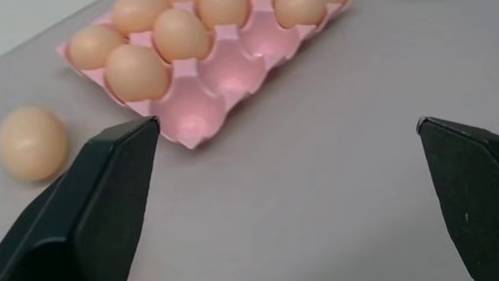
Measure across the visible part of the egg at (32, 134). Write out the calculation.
Actual span ≈ 4.4 cm
Endpoints: (32, 106), (32, 180)
Apparent span = 180 - 106 = 74 px
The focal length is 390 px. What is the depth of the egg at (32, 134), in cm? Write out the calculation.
Depth = focal length · actual span / apparent span = 390 · 4.4 / 74 = 23.2 cm
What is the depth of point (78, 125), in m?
0.265
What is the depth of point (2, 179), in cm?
23.3
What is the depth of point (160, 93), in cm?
26.2
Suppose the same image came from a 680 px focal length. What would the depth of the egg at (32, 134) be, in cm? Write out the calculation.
Depth = focal length · actual span / apparent span = 680 · 4.4 / 74 = 40.4 cm
